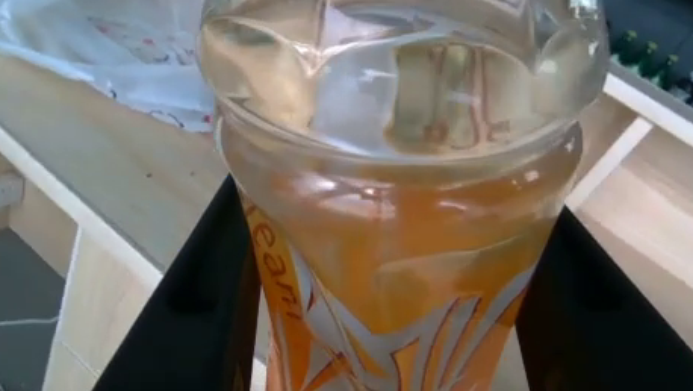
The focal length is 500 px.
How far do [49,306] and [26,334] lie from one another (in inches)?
3.32

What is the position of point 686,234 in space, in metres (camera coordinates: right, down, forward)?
(0.424, 0.048, 0.620)

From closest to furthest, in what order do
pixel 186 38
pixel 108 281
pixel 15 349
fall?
pixel 108 281 → pixel 186 38 → pixel 15 349

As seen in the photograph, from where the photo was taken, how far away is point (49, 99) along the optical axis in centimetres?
38.9

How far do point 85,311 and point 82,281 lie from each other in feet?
0.076

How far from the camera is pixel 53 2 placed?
0.473 meters

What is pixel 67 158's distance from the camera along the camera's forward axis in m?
0.355

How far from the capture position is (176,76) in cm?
40.8

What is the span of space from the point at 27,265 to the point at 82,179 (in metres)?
1.254

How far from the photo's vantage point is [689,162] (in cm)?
58.7

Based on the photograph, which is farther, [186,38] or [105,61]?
[186,38]

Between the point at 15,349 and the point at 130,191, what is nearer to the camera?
the point at 130,191

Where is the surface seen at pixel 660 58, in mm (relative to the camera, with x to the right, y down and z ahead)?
(1146, -501, 1794)

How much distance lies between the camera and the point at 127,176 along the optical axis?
0.364 metres

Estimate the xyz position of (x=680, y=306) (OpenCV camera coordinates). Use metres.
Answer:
(0.383, 0.128, 0.572)

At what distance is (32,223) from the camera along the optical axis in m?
1.375

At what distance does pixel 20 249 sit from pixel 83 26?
1163 millimetres

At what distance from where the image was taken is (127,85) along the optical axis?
1.268 feet

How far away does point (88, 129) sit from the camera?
384 mm

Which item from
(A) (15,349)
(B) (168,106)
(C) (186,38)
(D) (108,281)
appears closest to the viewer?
(D) (108,281)

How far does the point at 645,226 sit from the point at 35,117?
0.683 m

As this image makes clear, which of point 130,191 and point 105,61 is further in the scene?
point 105,61

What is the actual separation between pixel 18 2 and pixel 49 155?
173 millimetres
